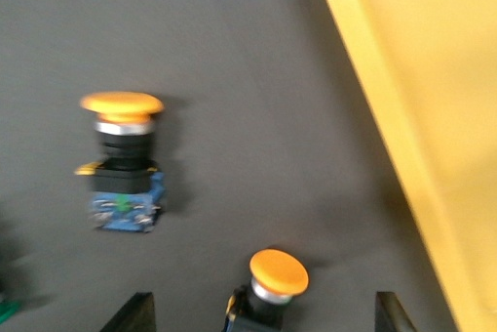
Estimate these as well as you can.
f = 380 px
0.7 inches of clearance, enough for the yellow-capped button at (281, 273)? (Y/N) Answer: N
